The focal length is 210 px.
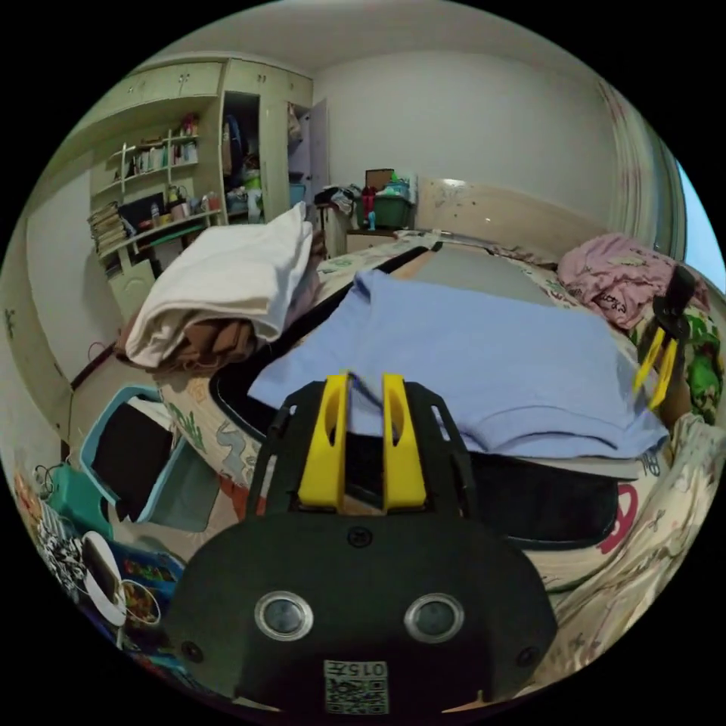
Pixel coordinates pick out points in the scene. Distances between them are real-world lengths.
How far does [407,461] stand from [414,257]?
0.800 metres

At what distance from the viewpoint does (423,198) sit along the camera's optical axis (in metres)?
1.501

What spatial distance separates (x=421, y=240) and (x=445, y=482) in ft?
5.231

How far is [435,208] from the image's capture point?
4.915ft

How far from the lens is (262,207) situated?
4.938 feet

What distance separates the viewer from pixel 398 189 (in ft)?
4.472

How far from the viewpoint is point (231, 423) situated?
0.679 feet

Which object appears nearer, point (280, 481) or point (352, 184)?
point (280, 481)

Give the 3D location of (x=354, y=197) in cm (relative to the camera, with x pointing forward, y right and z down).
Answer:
(155.8, -10.2, -159.6)

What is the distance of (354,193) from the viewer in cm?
157.8

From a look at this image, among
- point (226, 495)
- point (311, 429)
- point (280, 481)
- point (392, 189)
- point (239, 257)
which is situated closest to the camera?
point (280, 481)

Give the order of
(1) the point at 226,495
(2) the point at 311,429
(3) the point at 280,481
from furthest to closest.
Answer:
(1) the point at 226,495
(2) the point at 311,429
(3) the point at 280,481

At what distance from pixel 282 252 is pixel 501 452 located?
336 millimetres

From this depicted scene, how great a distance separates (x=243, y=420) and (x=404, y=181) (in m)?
2.108

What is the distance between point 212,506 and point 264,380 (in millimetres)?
521

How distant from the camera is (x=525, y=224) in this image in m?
1.192

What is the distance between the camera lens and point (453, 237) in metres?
1.468

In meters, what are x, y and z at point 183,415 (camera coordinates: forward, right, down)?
(0.256, -0.285, 0.068)

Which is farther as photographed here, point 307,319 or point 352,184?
point 352,184

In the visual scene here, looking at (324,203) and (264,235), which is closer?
(264,235)

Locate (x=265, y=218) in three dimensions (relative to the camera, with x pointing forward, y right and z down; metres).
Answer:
(1.574, -0.945, -1.454)

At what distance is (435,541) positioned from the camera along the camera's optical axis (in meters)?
0.043

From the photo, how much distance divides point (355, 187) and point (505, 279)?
6.271 feet
